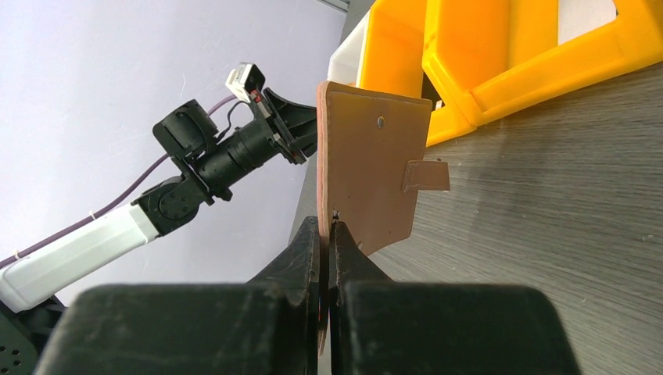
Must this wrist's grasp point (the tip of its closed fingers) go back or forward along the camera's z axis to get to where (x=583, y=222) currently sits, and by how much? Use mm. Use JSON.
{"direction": "forward", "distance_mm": 56}

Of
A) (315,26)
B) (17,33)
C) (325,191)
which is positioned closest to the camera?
(325,191)

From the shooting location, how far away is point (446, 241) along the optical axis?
0.311m

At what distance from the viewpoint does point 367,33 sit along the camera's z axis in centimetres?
38.3

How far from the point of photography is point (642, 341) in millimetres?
168

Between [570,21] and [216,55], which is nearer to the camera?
[570,21]

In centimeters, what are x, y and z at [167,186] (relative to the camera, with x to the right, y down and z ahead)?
(-20.5, -0.3, 41.7)

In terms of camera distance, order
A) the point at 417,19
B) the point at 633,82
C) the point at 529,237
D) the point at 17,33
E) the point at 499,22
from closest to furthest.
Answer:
1. the point at 633,82
2. the point at 529,237
3. the point at 499,22
4. the point at 417,19
5. the point at 17,33

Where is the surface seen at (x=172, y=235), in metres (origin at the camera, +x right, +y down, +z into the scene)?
(-0.358, 0.104, 0.748)

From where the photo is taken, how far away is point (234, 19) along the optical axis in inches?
28.98

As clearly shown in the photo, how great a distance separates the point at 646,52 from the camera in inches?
6.65

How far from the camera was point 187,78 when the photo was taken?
71.7 cm

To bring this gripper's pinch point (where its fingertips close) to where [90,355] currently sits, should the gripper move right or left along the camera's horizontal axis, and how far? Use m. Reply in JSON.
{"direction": "left", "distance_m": 0.019}

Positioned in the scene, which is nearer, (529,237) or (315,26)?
(529,237)

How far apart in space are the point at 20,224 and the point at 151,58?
409 mm

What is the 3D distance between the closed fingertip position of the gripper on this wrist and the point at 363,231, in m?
0.018

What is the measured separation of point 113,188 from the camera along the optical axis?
2.279ft

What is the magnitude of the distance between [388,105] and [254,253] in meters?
0.734

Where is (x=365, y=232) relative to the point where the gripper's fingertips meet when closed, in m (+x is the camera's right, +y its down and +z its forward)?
(0.018, 0.003, 0.005)

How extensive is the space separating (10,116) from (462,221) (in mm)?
798

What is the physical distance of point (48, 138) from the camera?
2.115ft

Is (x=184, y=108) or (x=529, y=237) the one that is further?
(x=184, y=108)

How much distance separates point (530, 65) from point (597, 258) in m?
0.123

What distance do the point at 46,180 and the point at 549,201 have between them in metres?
0.824

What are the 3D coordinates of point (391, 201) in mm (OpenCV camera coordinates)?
(28, 6, 165)

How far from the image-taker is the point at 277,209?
0.824 m

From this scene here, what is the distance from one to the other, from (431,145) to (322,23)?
580 millimetres
